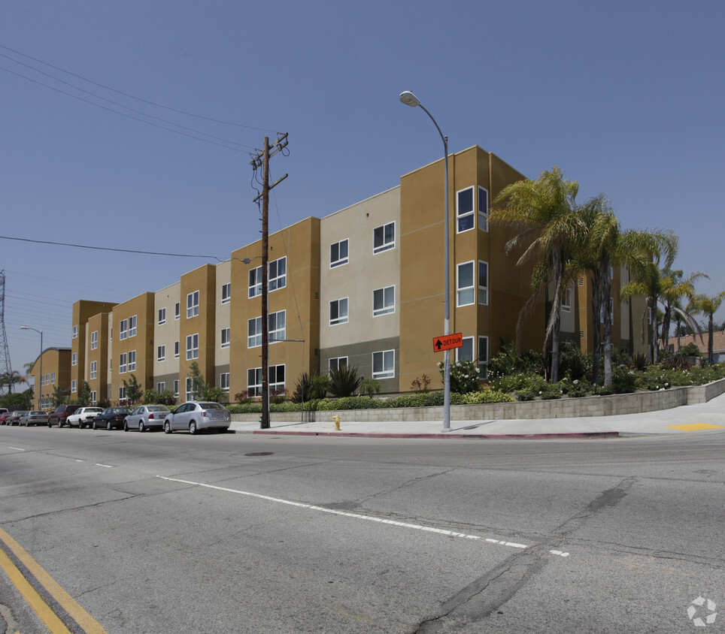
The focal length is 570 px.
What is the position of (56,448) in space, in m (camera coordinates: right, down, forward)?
(-10.94, 4.71, 20.27)

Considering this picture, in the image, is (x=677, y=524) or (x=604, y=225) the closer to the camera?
(x=677, y=524)

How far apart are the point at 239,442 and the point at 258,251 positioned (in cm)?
2132

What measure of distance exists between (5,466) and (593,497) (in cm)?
1510

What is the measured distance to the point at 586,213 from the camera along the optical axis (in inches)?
867

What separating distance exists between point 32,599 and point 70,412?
4348cm

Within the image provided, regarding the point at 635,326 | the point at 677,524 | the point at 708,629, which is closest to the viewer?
the point at 708,629

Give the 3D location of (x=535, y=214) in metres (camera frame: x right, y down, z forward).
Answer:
(6.90, -4.09, 22.61)

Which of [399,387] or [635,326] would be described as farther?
[635,326]

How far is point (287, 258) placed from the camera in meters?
34.8

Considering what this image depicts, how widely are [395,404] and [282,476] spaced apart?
13727mm

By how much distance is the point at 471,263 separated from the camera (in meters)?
24.4

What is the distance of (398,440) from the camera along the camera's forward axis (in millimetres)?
17656

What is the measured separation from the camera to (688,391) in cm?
2175

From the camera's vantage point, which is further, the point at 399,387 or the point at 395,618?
the point at 399,387

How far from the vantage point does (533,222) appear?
2328cm

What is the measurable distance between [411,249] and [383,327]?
13.8ft

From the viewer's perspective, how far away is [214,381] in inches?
1693

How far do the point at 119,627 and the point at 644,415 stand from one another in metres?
18.0

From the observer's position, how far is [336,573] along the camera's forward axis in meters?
5.13

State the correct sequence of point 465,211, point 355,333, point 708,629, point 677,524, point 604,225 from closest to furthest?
point 708,629, point 677,524, point 604,225, point 465,211, point 355,333

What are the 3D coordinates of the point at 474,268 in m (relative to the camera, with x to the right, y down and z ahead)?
(4.74, -2.06, 24.11)

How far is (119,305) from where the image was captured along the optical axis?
59719 mm
